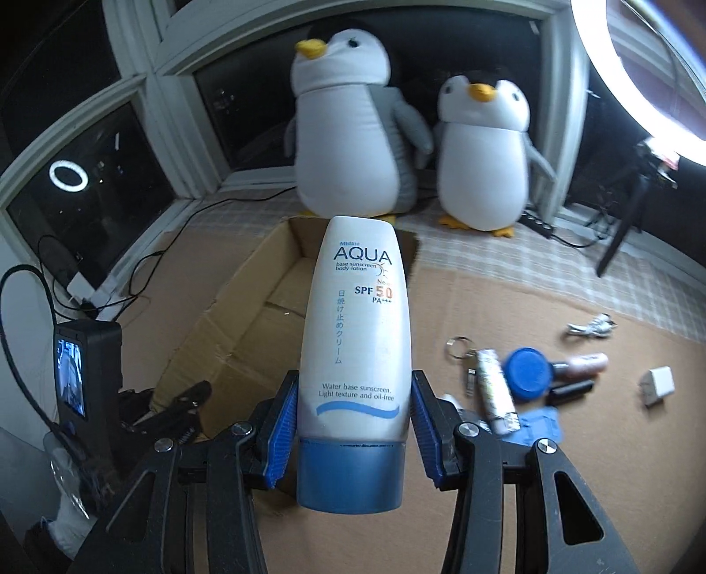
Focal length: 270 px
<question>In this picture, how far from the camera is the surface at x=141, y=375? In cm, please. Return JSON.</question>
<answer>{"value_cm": 27.9}</answer>
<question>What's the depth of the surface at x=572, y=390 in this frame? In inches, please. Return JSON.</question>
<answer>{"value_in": 7.1}</answer>
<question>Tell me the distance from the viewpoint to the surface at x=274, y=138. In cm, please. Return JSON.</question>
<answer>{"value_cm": 46.0}</answer>
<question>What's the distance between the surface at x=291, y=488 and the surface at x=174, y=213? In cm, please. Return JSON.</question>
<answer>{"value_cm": 62.7}</answer>
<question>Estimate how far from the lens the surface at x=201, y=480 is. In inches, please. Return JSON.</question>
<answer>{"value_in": 2.4}</answer>
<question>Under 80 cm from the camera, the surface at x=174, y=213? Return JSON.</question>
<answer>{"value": true}</answer>
